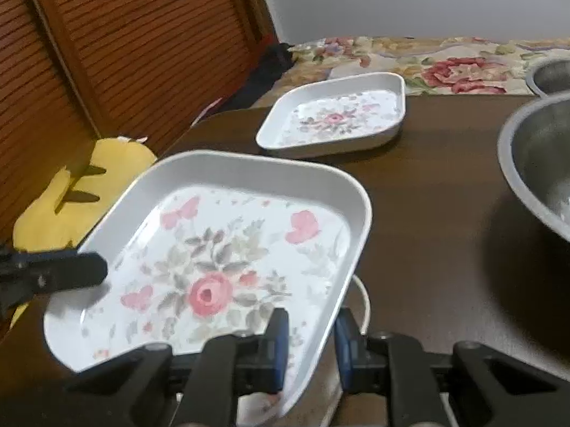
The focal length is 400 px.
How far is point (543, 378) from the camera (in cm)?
6.9
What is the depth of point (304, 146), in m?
0.367
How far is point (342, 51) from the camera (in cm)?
135.1
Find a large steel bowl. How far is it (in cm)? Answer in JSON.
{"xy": [551, 77], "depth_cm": 31.5}
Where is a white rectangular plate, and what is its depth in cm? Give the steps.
Position in the image: (347, 114)
Edges: (260, 128), (404, 105)
Apparent size = √((404 - 260)² + (128 - 105)²) = 146 px
Real size ≈ 15.4 cm
Depth = focal length × real size / apparent size = 400 × 15.4 / 146 = 42.2 cm
